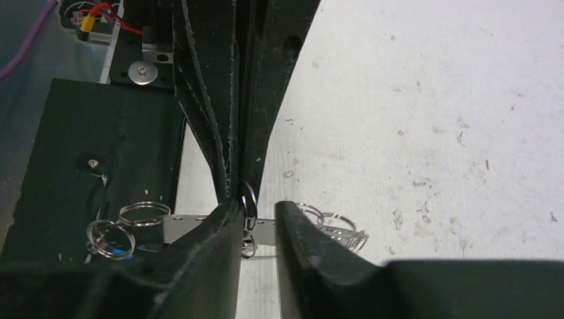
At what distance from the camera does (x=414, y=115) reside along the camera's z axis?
1.360ft

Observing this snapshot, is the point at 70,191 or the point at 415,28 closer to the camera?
the point at 70,191

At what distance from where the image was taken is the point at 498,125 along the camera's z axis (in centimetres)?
43.4

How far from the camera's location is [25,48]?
332 mm

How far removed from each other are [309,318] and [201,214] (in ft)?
0.88

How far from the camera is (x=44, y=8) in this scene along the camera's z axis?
359 mm

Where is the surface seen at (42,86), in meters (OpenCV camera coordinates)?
(-0.242, -0.073, 0.334)

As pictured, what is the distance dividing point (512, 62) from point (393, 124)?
218mm

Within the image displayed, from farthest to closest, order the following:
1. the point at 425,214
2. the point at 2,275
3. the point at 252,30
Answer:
the point at 425,214
the point at 252,30
the point at 2,275

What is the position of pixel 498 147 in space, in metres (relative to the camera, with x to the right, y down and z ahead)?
(0.259, -0.015, 0.422)

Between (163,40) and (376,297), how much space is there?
1.234 feet

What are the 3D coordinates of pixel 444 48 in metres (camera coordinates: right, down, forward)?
(0.213, -0.147, 0.464)

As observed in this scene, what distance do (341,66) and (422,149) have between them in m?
0.14

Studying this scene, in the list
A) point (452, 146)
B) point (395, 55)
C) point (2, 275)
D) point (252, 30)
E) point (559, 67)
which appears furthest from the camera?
point (559, 67)

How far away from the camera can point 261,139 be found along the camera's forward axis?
0.476ft

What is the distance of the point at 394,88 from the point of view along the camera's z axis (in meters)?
0.42

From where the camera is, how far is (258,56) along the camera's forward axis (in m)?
0.13

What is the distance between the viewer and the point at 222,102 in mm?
135

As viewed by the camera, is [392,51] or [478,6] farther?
[478,6]

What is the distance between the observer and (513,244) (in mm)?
380

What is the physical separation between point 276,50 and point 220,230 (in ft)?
0.24

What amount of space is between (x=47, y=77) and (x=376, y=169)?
0.36m

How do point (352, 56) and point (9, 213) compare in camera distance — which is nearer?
point (9, 213)
